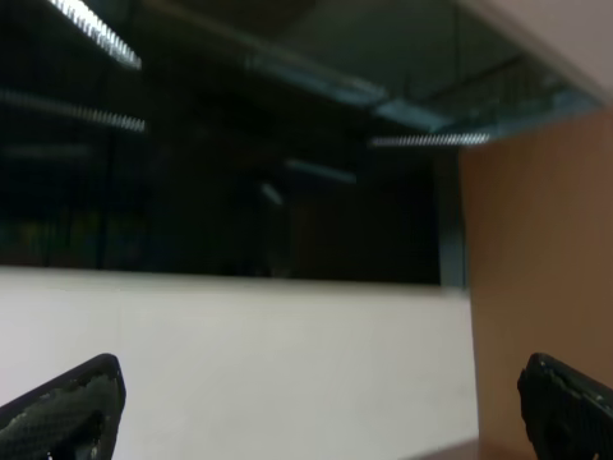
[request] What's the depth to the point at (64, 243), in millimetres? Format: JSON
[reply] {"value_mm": 660}
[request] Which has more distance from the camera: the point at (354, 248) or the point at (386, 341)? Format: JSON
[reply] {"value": "point at (354, 248)"}
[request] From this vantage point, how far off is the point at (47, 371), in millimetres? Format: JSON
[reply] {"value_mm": 542}
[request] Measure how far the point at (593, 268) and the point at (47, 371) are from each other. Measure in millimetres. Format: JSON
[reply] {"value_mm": 983}
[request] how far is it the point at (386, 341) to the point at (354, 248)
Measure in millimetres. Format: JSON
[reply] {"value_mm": 247}
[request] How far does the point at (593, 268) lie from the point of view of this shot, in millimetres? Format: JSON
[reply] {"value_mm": 839}
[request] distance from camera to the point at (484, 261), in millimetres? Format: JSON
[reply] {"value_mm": 1047}
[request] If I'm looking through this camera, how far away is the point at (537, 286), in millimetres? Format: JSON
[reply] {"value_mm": 938}
